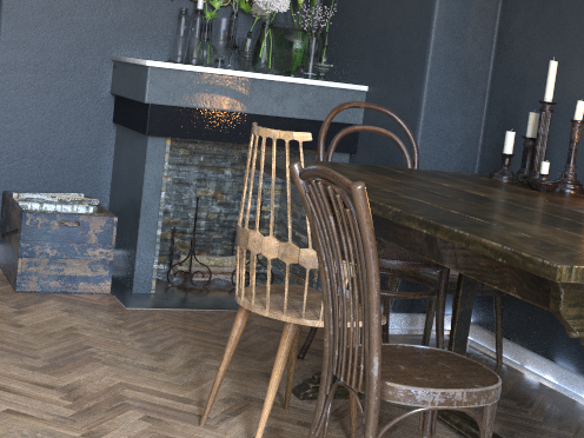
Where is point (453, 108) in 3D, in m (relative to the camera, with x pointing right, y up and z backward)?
(0.65, 0.44, -4.18)

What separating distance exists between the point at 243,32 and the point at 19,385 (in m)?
2.39

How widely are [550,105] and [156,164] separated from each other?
1.70m

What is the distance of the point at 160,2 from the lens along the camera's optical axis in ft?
15.6

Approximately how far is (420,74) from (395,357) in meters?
2.04

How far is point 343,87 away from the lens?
14.8 ft

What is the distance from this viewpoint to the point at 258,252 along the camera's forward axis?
273 centimetres

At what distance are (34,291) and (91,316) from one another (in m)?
0.39

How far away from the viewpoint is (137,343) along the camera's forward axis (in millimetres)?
3644

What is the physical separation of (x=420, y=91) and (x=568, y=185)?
1021 millimetres

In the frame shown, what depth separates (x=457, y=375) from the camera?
7.37 ft

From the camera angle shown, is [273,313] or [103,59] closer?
[273,313]

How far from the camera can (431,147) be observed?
164 inches

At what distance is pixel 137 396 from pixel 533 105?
1.88m

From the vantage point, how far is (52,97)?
15.2 ft

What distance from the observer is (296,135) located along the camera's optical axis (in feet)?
8.66

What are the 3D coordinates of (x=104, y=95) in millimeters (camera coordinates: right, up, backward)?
(-852, 559, -4736)

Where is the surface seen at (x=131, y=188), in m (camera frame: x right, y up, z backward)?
(-0.69, 0.13, -4.48)

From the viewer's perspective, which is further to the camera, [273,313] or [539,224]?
[273,313]

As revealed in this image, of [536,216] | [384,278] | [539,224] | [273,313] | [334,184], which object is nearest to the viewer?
[334,184]

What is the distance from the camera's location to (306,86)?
4.46 metres

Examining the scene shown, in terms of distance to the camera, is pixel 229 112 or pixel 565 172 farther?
pixel 229 112

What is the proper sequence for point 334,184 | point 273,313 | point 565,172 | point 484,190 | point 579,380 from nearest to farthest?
1. point 334,184
2. point 273,313
3. point 484,190
4. point 565,172
5. point 579,380
